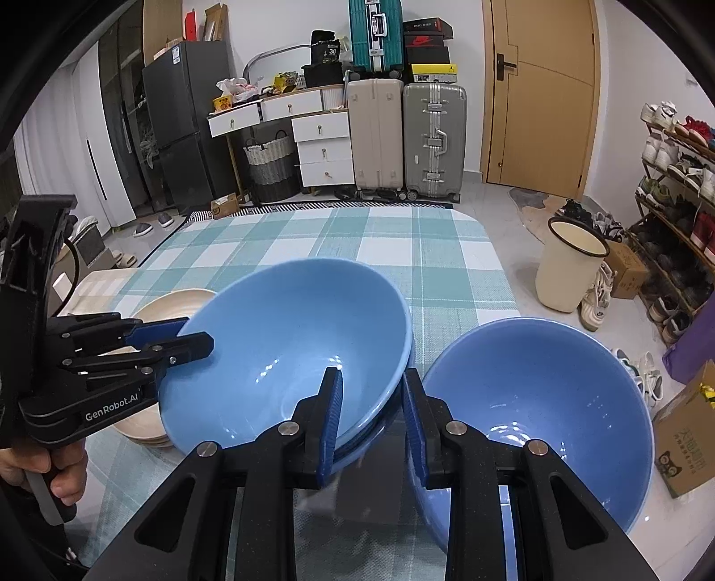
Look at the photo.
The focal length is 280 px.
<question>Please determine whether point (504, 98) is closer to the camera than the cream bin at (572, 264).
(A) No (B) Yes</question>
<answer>(A)</answer>
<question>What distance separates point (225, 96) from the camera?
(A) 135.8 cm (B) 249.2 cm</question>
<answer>(A)</answer>
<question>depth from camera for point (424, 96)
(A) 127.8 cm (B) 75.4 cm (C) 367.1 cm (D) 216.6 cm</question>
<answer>(A)</answer>
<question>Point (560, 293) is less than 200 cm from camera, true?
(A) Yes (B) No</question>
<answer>(A)</answer>
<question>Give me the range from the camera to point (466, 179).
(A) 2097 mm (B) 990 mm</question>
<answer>(A)</answer>
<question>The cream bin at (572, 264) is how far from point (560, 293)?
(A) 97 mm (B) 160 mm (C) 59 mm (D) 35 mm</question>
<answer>(B)</answer>
